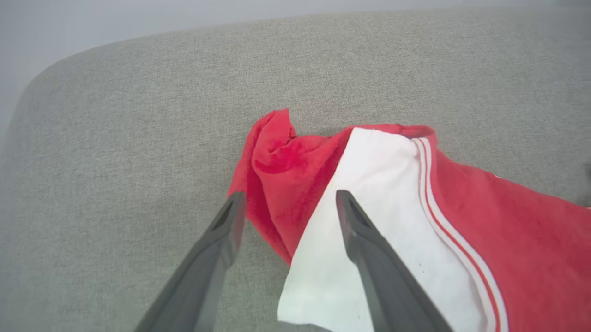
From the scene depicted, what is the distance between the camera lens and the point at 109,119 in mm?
228

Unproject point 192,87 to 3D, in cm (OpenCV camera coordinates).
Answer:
(-10.6, -7.4, 23.3)

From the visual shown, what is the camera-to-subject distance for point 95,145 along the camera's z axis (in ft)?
0.72

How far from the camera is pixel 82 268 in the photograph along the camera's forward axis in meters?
0.18

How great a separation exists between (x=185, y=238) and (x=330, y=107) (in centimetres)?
17.1

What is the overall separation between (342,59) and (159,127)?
0.20 metres

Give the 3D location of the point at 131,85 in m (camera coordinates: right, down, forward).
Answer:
(-0.178, -0.081, 0.241)

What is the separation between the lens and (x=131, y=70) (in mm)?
249

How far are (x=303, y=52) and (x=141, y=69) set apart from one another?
0.18 m

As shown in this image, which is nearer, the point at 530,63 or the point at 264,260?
the point at 264,260

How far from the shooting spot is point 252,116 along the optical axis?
215 mm

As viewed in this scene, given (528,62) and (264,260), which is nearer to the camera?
(264,260)

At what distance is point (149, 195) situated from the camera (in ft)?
0.65

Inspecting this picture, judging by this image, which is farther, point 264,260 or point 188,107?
point 188,107

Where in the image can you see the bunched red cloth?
(277, 156)

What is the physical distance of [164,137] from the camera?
21.4cm

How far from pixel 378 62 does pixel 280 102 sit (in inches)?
4.34

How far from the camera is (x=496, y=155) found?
192mm

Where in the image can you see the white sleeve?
(369,194)
